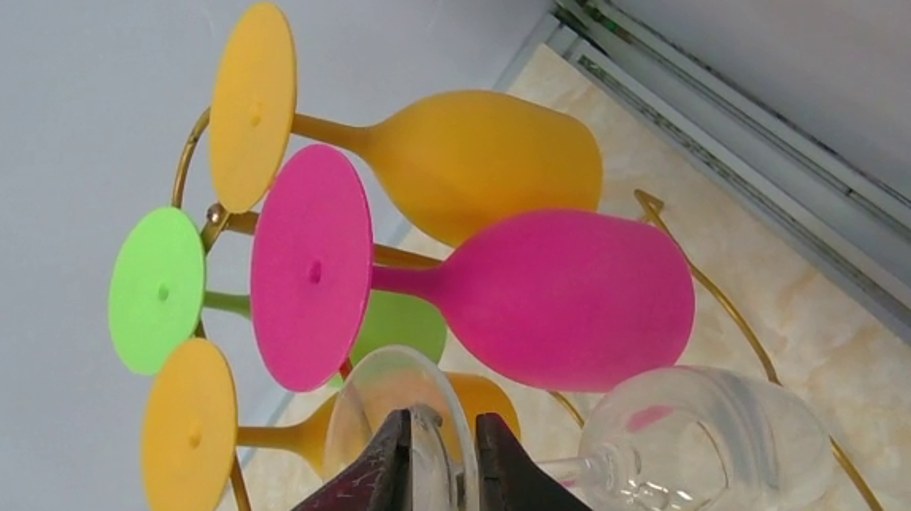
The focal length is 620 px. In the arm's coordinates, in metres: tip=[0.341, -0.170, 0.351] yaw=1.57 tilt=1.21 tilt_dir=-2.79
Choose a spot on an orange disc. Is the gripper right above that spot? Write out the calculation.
Orange disc: pixel (189, 430)
Where the gripper would land: (450, 418)
Gap right in the picture: about -0.137 m
Gap up in the picture: about 0.001 m
Picture right, in the arm's axes = (cos(yaw), sin(yaw)) = (cos(1.57), sin(1.57)) = (0.001, 1.000)
Picture up, in the arm's axes = (-sin(yaw), cos(yaw)) = (-1.000, 0.001)
Move = gap right * picture right + gap up * picture up = -0.137 * (0.001, 1.000) + 0.001 * (-1.000, 0.001) = (-0.001, -0.137) m
Target = tip + move = (0.341, -0.170) + (-0.001, -0.137) = (0.340, -0.307) m
Length of the move = sqrt((-0.001)^2 + (-0.137)^2) = 0.137 m
Lined up (within 0.02 m)? 0.137 >= 0.02, so no
